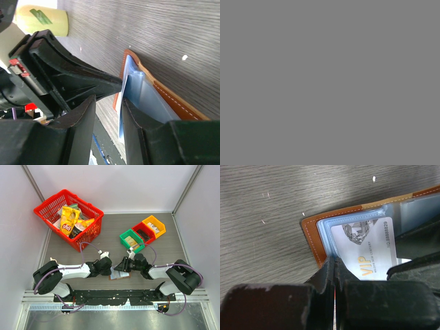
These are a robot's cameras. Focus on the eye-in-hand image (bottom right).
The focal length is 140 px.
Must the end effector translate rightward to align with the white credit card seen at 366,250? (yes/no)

yes

